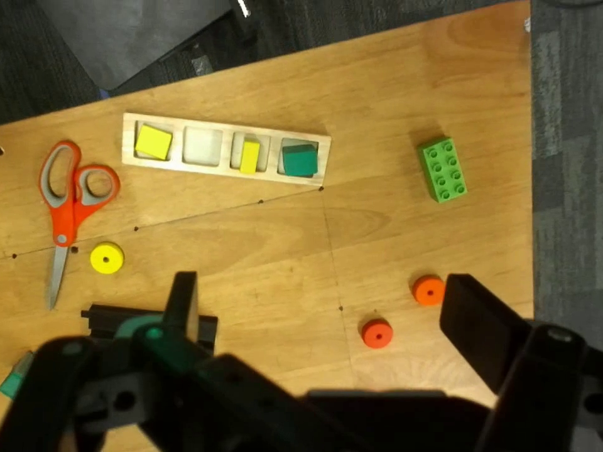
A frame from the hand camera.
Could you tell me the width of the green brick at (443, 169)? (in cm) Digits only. 3.6
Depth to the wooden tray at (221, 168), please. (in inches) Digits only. 19.2
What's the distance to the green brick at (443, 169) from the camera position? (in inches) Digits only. 19.1
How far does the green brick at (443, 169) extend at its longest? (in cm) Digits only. 6.8
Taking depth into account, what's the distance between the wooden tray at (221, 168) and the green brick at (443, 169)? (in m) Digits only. 0.234
